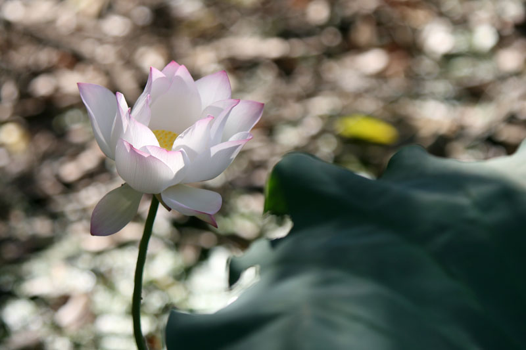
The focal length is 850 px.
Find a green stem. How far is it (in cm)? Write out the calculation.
Pixel: (139, 274)
Edges: (137, 347), (154, 196)
Apparent size = √((154 − 137)² + (347 − 196)²) = 152 px
Actual size ≈ 15.1 cm
Distance from the camera = focal length × actual size ÷ apparent size = 850 × 15.1 ÷ 152 = 84.4 cm
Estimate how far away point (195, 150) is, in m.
0.837
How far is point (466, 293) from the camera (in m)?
0.806
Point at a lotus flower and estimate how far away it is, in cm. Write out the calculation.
Pixel: (167, 142)
Edges: (92, 215), (230, 94)
Apparent size = √((230 − 92)² + (215 − 94)²) = 184 px
Actual size ≈ 18.2 cm
Distance from the camera = focal length × actual size ÷ apparent size = 850 × 18.2 ÷ 184 = 84.1 cm
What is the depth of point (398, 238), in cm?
84.1
